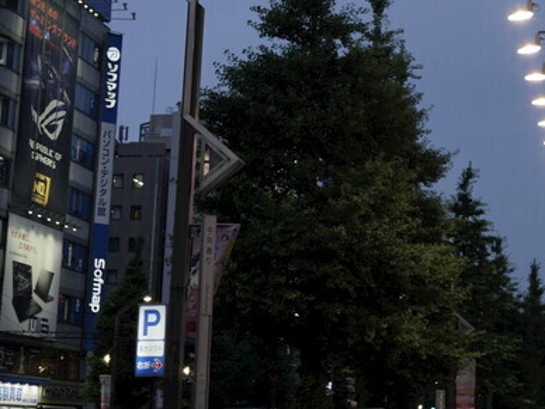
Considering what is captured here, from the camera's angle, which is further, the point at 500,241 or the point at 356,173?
the point at 500,241

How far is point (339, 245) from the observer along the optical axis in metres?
29.7

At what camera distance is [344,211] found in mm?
30021

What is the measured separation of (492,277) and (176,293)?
45400 millimetres

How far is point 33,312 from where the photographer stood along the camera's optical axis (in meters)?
77.3

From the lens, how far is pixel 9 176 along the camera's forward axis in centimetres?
7383

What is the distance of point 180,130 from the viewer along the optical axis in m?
16.5

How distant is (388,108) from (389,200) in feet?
10.0

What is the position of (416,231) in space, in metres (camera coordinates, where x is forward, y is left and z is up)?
(32.70, -3.90, -0.72)

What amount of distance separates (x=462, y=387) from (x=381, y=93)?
8.12 metres

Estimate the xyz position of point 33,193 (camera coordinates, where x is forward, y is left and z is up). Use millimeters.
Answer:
(76063, 14611, 747)

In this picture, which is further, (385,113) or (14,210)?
(14,210)

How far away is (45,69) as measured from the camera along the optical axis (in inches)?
3016

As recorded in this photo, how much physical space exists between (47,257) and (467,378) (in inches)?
1988

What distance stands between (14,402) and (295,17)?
161 ft

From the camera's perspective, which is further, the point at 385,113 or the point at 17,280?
the point at 17,280

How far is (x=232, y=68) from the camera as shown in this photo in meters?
32.4

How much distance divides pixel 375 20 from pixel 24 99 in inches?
1624

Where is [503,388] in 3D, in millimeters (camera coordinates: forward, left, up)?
(56964, -10882, -8654)

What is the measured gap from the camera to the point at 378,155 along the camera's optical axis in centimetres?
3167

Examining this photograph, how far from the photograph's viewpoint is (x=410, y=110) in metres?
34.3
